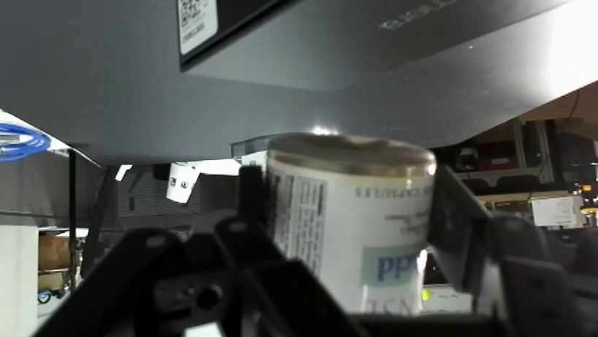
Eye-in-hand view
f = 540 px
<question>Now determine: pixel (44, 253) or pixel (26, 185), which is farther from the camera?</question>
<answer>Pixel (44, 253) is the farther one.</answer>
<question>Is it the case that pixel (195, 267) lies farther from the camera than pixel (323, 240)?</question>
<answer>no</answer>
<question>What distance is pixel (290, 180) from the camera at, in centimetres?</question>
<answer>15 cm, roughly.</answer>
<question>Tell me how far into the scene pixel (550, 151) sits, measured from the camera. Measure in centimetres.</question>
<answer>The depth is 344 cm.</answer>
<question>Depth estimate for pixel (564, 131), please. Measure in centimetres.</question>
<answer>Close to 340 cm.</answer>
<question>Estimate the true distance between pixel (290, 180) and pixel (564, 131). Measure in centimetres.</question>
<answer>Roughly 363 cm.</answer>
